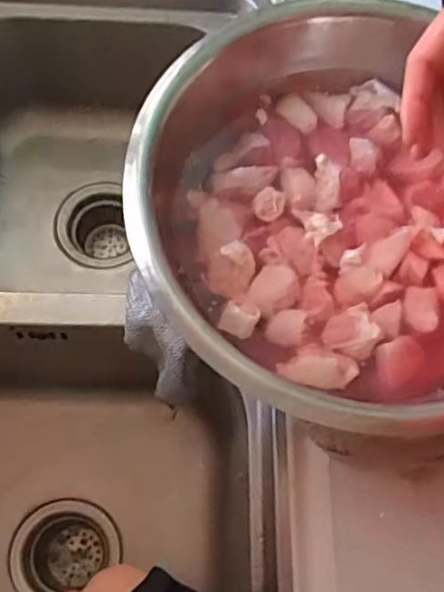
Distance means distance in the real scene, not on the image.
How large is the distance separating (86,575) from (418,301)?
44.0 centimetres

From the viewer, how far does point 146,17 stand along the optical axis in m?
0.655

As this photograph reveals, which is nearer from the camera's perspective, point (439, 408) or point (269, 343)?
point (439, 408)

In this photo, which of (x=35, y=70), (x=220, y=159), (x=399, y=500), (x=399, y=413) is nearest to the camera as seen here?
(x=399, y=413)

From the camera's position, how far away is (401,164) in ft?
1.765

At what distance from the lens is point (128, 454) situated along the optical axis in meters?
0.632

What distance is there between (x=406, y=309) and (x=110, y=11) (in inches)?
16.41

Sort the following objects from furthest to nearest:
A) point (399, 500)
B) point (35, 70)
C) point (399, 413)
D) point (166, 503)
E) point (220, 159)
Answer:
point (35, 70) → point (166, 503) → point (220, 159) → point (399, 500) → point (399, 413)

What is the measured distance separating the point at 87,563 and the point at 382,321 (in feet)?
1.340

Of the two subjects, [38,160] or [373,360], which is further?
[38,160]

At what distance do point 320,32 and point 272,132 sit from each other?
0.086 metres

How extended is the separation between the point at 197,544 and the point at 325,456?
0.193 metres

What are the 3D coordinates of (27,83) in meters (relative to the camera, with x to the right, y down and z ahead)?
(-0.209, -0.227, 0.700)

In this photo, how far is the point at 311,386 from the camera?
46.0 centimetres

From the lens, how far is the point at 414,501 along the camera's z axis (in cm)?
46.2

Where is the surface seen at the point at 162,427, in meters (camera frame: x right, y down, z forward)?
(-0.061, 0.137, 0.636)

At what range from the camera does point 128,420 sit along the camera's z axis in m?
0.641

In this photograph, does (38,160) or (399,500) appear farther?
(38,160)

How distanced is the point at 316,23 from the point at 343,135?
0.288 ft

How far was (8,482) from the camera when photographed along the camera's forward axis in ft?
2.028

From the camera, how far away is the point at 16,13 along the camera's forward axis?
0.646 meters

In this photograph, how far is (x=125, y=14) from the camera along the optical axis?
64.9 centimetres

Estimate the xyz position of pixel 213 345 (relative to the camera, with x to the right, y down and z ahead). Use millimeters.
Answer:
(-5, 33, 402)
